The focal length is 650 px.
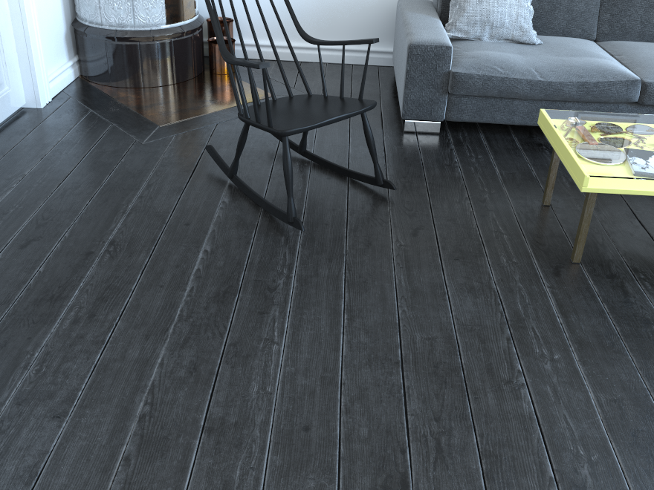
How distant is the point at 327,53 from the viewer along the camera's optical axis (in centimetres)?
427

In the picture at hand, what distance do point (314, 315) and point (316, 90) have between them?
6.79ft

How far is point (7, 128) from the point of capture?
323 centimetres

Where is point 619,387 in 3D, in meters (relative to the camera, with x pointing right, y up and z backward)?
(0.83, -0.40, -1.89)

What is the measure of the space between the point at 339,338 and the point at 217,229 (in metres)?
0.75

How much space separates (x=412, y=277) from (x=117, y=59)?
233 cm

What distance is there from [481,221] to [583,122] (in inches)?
387

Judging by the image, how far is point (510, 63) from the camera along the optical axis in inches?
127

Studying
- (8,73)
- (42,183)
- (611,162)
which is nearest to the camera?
(42,183)

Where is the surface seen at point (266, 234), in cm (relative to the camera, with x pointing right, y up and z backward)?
(-23, 4, -250)

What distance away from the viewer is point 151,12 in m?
3.57

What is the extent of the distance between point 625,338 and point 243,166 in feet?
5.64

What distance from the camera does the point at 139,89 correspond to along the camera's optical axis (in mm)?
3741

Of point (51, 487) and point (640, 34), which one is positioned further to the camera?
point (640, 34)

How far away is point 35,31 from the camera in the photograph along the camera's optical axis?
3292 millimetres

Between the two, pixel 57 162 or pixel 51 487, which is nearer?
pixel 51 487

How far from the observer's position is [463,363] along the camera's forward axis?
1956 mm

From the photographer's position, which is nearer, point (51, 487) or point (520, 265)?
point (51, 487)

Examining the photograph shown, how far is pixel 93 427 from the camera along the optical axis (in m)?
1.73

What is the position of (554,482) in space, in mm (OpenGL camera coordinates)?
(546, -564, -1633)

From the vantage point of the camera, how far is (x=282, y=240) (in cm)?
247

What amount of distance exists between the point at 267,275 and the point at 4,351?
2.67 ft

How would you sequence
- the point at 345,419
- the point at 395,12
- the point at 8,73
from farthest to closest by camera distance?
the point at 395,12
the point at 8,73
the point at 345,419
